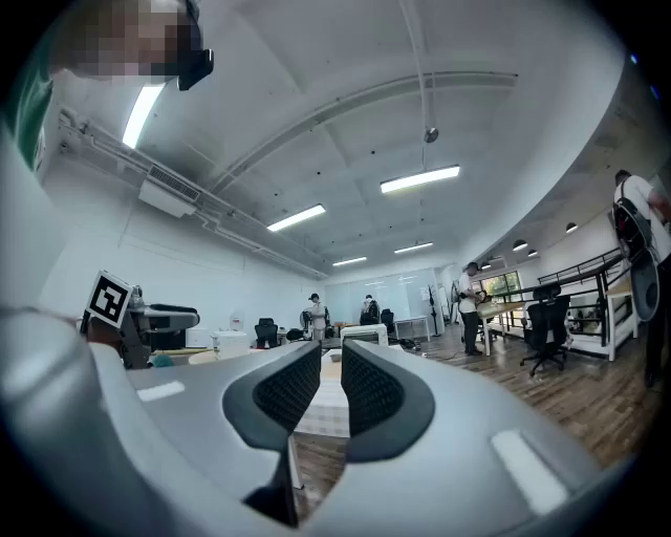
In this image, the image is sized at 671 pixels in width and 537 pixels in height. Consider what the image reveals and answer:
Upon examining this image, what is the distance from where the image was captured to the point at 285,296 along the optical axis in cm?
472.9

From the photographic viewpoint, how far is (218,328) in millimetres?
2702

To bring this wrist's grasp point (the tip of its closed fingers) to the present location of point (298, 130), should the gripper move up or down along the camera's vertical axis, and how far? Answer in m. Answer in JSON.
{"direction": "up", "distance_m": 1.856}

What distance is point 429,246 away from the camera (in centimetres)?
527.2

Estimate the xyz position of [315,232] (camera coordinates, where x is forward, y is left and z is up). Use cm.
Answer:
(495.6, 50.2, 92.7)

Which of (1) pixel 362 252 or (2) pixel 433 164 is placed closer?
(2) pixel 433 164

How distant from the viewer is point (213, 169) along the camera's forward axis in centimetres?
205.8

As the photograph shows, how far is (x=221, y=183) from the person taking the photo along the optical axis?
2.40m

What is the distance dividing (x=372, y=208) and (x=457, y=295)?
284.3 centimetres

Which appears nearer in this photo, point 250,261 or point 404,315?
point 250,261

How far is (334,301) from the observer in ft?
19.93

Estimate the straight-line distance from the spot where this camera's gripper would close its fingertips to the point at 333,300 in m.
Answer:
6.19

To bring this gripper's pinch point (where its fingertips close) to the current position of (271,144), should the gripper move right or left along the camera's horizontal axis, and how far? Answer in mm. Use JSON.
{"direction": "left", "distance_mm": 887}

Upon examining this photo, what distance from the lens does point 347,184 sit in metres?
3.13

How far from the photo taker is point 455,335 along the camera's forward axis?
3852mm

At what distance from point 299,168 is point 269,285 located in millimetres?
3123

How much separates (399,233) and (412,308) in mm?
2611

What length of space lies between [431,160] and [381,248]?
373.0 cm

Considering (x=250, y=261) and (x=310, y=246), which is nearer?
(x=250, y=261)

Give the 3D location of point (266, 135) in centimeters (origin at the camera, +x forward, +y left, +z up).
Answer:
(176.5, 88.6, 174.1)

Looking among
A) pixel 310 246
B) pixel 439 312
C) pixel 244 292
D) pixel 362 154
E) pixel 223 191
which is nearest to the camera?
pixel 362 154

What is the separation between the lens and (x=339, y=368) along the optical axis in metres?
1.08

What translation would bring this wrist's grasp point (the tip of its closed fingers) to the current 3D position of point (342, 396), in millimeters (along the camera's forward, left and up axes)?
(545, -65, -628)

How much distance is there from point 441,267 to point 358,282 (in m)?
3.18

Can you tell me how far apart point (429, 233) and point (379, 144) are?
4203 millimetres

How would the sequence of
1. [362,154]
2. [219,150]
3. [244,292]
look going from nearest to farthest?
[219,150] < [362,154] < [244,292]

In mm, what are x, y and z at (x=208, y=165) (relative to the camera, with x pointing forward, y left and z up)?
(1969, 2013, 1581)
